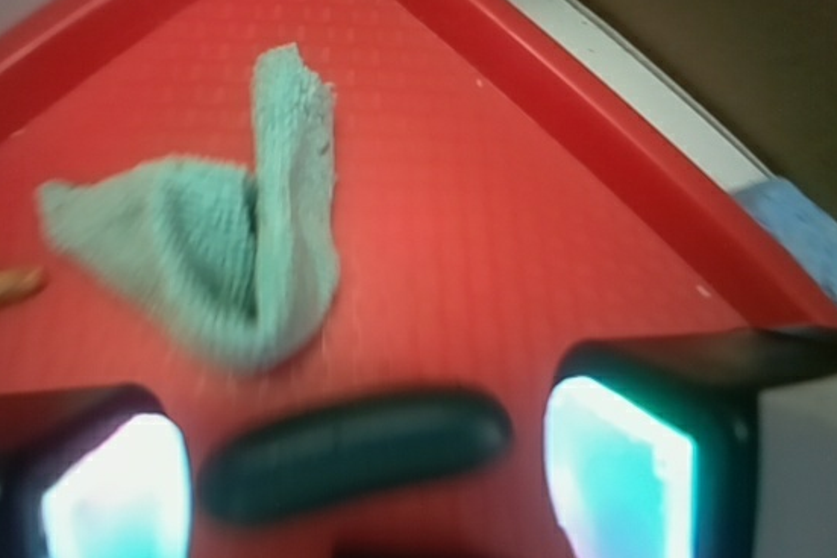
Planning a pinch grasp on the dark teal capsule: how wide is it (inches)? Reply in plain English. From the image, the width of the dark teal capsule is estimated at 0.8 inches.
What's your best estimate of how long the dark teal capsule is (inches)? Reply in plain English. A ruler laid along the dark teal capsule would read about 2.8 inches.
How far into the scene is the blue cloth, counting from the camera (inches)? Reply in plain English. The camera sees the blue cloth at a depth of 4.0 inches.
The blue cloth seen at x=237, y=247 from the dark teal capsule seen at x=354, y=452, distance (inches)? Reply in plain English. Measured in 3D, the distance from the blue cloth to the dark teal capsule is 2.0 inches.
